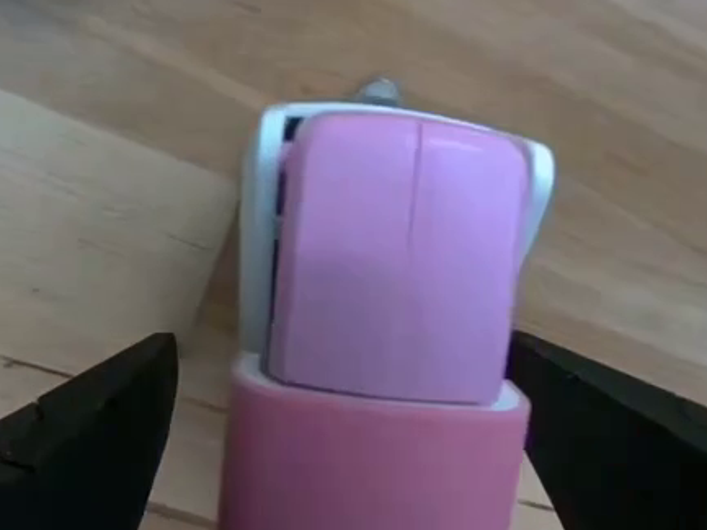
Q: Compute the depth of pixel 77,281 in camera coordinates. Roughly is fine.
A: 4 in.
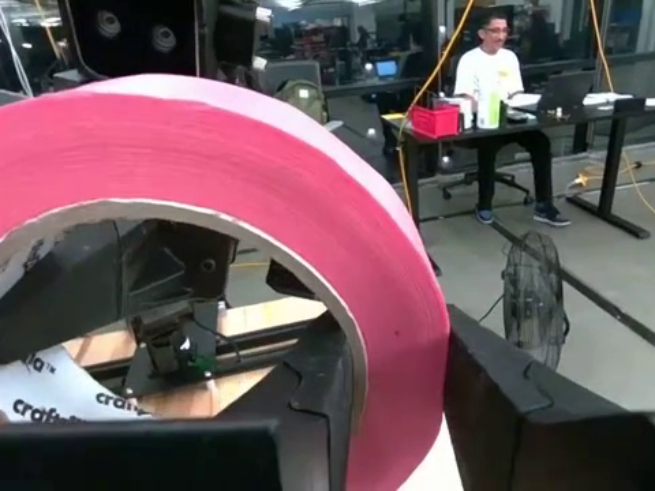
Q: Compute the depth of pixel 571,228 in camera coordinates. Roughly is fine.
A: 114 in.
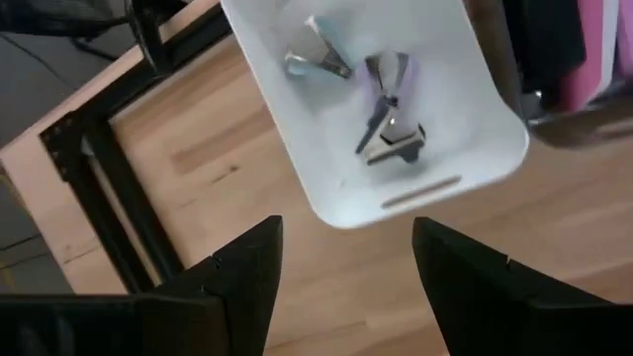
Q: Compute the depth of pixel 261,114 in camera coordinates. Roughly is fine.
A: 12 in.
